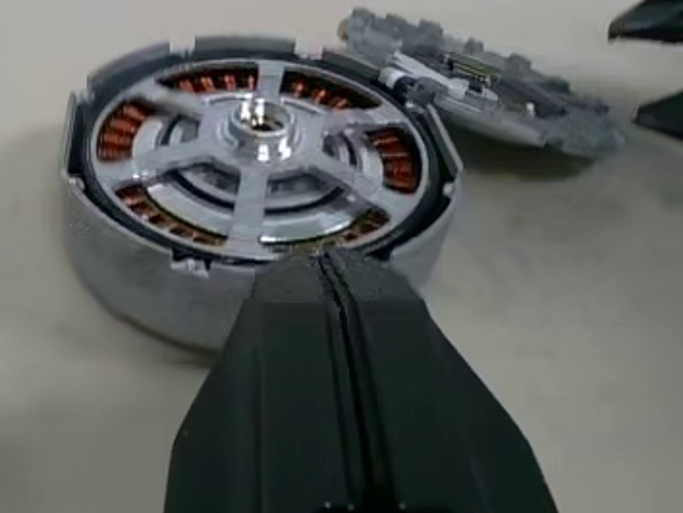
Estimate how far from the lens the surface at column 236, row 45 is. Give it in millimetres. About 199mm.
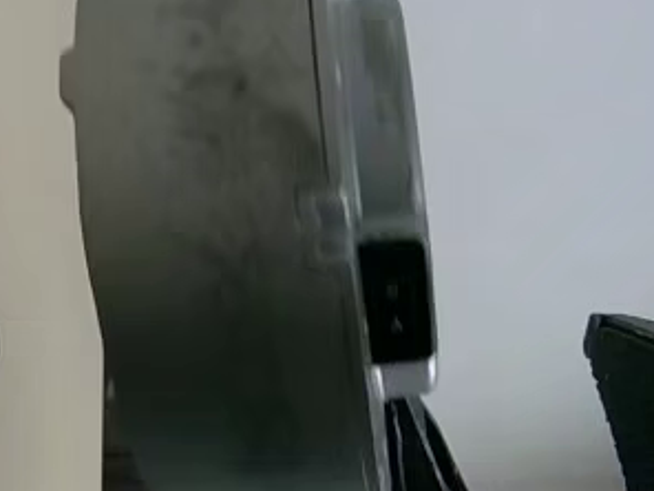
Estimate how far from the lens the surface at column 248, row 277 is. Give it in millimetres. About 83mm.
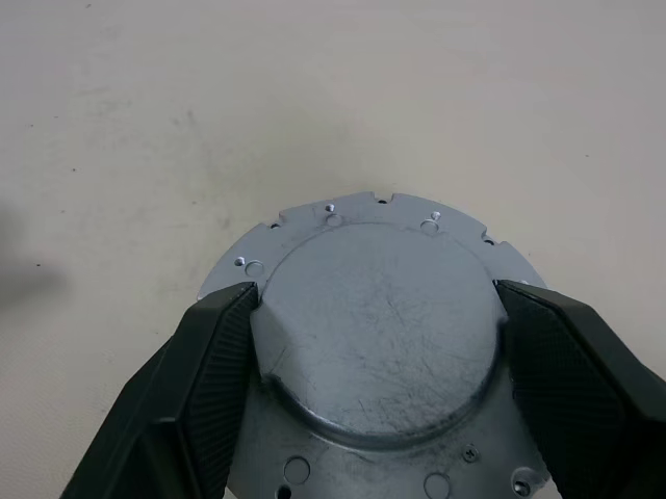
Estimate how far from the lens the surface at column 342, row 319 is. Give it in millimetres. About 92mm.
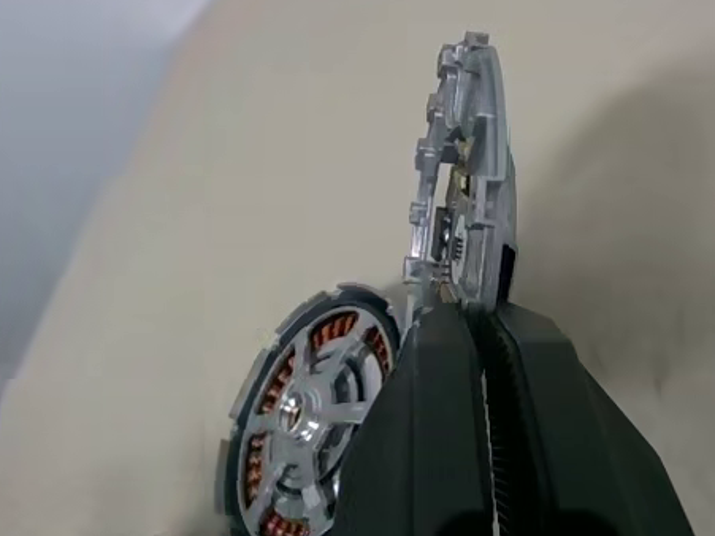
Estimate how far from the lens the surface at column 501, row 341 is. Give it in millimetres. About 80mm.
